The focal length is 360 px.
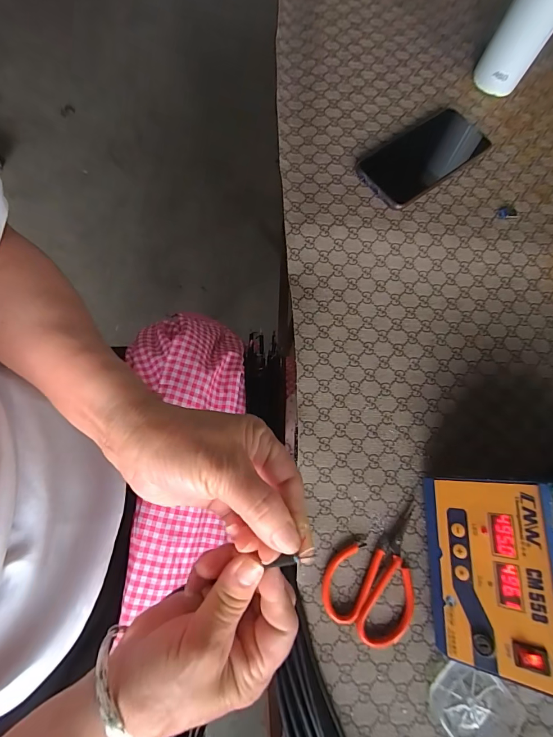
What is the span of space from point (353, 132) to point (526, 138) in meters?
0.215

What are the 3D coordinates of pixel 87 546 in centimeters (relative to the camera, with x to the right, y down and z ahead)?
(-13.8, 13.0, 26.5)

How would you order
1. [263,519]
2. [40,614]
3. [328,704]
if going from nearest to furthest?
[263,519] < [40,614] < [328,704]

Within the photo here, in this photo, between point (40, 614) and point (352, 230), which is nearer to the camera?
point (40, 614)

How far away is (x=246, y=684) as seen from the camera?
0.193 m

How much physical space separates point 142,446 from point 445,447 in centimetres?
28.2

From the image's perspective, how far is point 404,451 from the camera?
1.132 feet

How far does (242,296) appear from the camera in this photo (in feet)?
3.771

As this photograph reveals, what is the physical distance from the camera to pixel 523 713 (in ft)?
0.955

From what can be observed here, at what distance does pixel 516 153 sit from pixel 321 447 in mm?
416

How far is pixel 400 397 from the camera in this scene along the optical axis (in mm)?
358

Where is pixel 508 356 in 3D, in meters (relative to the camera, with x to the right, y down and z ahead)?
(0.238, -0.012, 0.373)

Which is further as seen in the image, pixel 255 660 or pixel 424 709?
pixel 424 709

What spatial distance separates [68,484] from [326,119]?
446mm

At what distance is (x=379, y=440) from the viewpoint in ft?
1.136

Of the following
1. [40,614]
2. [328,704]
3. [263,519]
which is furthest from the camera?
[328,704]

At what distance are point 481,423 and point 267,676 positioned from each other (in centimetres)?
28.1

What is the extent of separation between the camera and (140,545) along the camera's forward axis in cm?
31.9

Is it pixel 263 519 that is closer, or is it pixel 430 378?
pixel 263 519

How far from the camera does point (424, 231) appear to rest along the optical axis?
38.9 centimetres

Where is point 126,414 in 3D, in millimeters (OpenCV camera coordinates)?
(-79, 25, 193)

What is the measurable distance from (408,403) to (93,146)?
4.089ft

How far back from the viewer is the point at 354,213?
38.6 centimetres
